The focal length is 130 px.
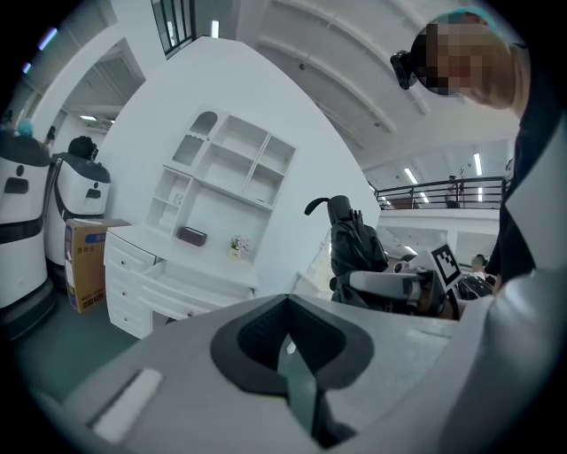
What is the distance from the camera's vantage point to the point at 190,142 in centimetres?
87.4

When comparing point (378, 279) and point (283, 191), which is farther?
point (283, 191)

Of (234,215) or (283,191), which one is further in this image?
(283,191)

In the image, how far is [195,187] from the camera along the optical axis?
3.219 feet

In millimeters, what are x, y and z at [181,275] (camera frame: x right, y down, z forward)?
(-609, 284, 652)

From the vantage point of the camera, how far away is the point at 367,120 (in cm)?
349.9

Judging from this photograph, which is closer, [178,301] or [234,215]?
[178,301]

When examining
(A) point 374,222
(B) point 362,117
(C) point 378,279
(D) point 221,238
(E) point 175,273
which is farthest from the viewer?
(B) point 362,117

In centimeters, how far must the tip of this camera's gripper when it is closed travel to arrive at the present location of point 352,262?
9.3

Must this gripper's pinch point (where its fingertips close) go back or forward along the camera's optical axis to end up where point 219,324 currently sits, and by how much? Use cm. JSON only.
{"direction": "back", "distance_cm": 4.7}

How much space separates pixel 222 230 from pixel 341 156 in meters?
1.70

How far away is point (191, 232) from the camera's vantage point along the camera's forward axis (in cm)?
95.3

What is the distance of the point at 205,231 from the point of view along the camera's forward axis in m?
1.13

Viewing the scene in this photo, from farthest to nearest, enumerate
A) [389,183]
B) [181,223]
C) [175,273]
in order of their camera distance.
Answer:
[389,183], [181,223], [175,273]

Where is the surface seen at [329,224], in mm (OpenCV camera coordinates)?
(538, -31, 1553)

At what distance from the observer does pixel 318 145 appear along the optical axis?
144.7cm

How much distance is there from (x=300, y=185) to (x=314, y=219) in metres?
0.40

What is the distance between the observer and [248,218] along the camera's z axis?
1.25m

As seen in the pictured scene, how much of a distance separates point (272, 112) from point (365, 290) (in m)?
1.78

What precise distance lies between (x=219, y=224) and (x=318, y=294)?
3.576 feet

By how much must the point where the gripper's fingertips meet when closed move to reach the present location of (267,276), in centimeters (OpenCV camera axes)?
(-17.5, 45.1, 121.7)

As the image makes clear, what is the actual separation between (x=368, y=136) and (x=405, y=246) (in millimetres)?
4572

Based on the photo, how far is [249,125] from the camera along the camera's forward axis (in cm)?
100.2

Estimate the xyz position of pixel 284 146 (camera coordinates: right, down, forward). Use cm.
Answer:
(0.6, -75.6, 114.2)

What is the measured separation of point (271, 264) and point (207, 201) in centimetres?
86.8

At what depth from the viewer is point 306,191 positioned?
141.7cm

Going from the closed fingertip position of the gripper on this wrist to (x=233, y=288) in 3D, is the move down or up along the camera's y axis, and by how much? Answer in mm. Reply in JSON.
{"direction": "down", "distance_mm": 318}
